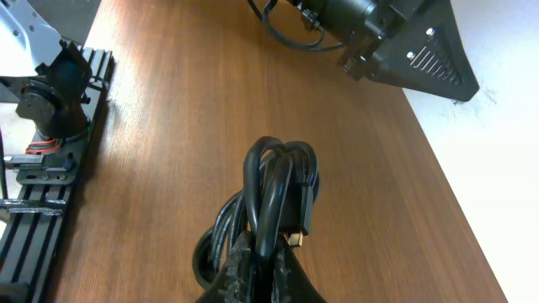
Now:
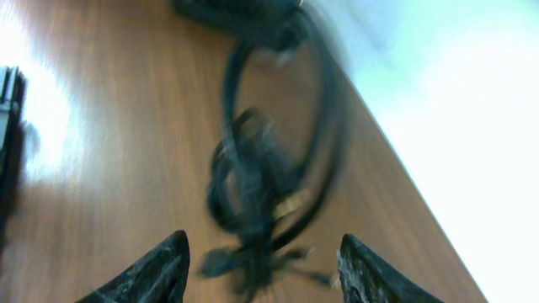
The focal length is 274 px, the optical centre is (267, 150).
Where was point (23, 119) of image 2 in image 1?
[108, 98]
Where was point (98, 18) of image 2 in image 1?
[180, 15]
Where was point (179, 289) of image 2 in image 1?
on the gripper
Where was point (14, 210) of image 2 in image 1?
[93, 176]
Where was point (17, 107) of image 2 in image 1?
[107, 86]
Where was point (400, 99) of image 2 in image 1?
[464, 130]
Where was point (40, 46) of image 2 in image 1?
[130, 36]
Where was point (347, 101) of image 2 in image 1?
[405, 124]
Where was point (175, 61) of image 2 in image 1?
[243, 63]
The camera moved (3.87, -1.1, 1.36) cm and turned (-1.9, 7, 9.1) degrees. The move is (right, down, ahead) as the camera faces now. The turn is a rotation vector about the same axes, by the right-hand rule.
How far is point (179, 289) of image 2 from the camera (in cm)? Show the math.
Match in image 1: it moves with the camera, so can't triangulate
Depth by eye ≈ 8.7 cm
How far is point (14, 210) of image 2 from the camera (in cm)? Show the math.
Match in image 1: (93, 176)
Lens distortion: small
Corrected for the turn = (93, 176) rotated by (1.9, -7, -9.1) degrees = (49, 201)
Parallax in x = 49 - 14 = 35 px
Pixels from centre = 49 - 267 = -218 px
Depth = (focal length · move right - pixels from centre · move ahead) / parallax = (274 · 3.87 - (-218) · 1.36) / 35 = (1060.38 - (-296.48)) / 35 = 1356.86 / 35 = 38.8 cm
